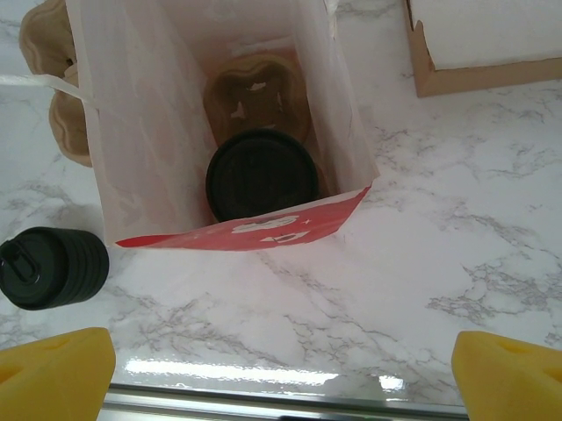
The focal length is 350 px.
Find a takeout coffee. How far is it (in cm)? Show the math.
Location: (261, 176)
Edges: (205, 185), (310, 157)
Apparent span = sqrt((310 - 205)^2 + (185 - 157)^2) = 109 px
True span: about 8.5 cm
Depth = focal length * true span / apparent span = 350 * 8.5 / 109 = 27.3 cm
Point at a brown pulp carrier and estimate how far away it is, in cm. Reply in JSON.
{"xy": [259, 88], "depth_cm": 38.5}
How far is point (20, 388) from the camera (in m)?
0.063
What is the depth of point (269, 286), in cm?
39.0
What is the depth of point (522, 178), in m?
0.368
